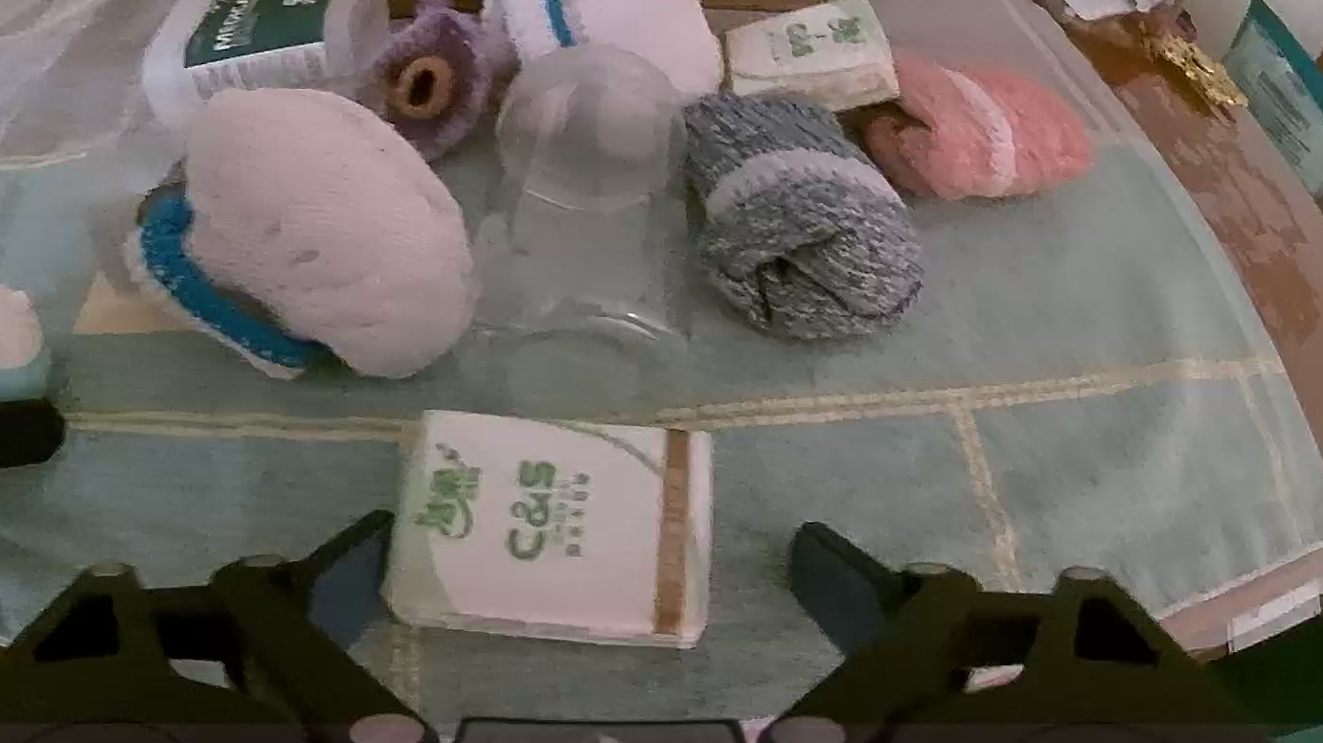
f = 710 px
Pushing the pink sock at (987,127) from its left side in the image, would it travel toward the middle or the edge of the photo? The edge.
Which way does the tissue pack slide in the picture if it's pulled away from the grey sock at (795,221), right or left? Left.
Seen from behind a backlit sign showing this photo, does the tissue pack appear to the right or left of the pink sock at (987,127)? Right.
To stretch a string straight from the camera to one object, which needs the longer string, the tissue pack or the pink sock at (987,127)? The pink sock.
If a flash went off at the camera, which object would its light reach last, the tissue pack or the pink sock at (987,127)? The pink sock.
